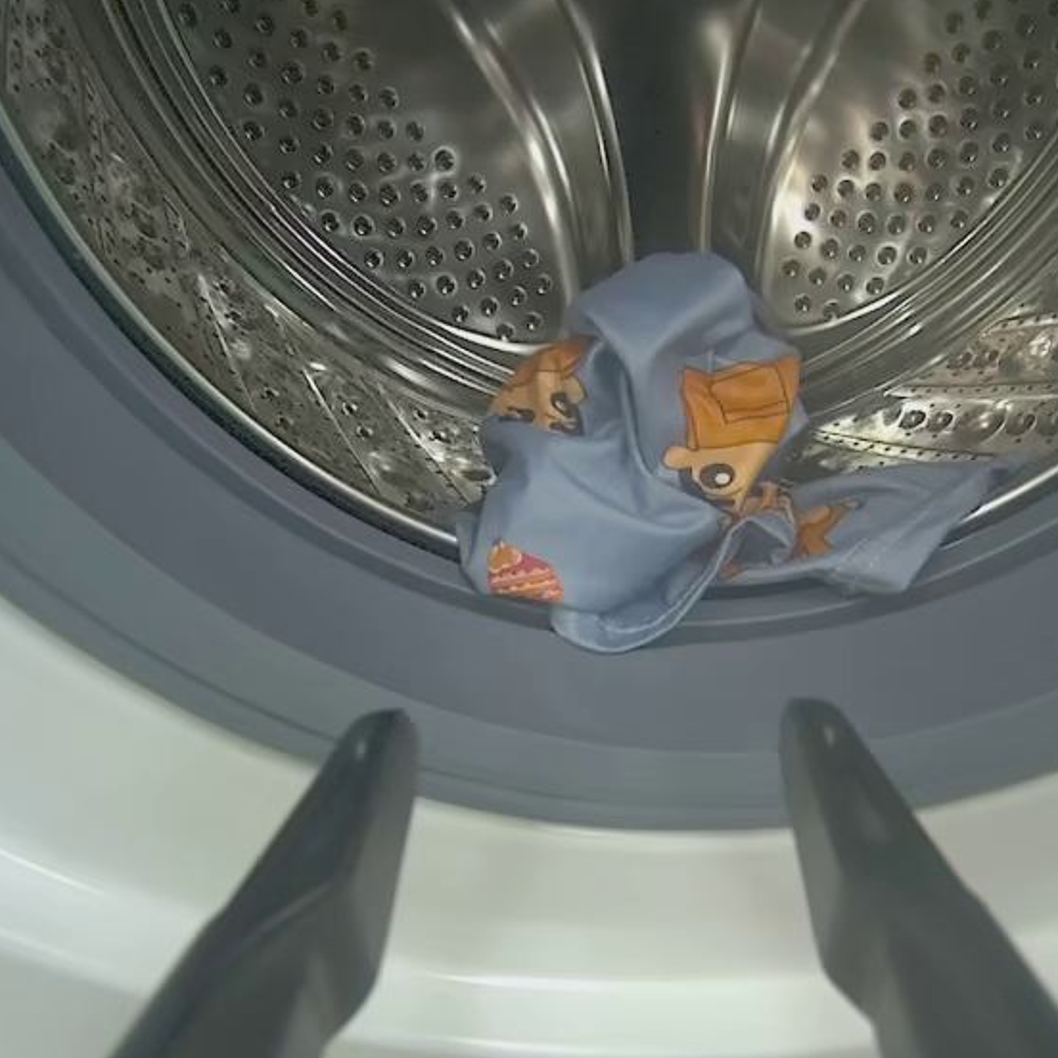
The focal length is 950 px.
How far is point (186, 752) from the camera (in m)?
0.200
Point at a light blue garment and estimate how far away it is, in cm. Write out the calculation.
Position in the image: (637, 505)
Edge pixels: (590, 649), (794, 378)
Span in the image = √((794 - 590)² + (649 - 378)²) = 339 px
Physical span ≈ 9.2 cm
Depth = focal length · physical span / span in the image = 950 · 9.2 / 339 = 25.8 cm
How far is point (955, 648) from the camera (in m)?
0.225
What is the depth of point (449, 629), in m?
0.229
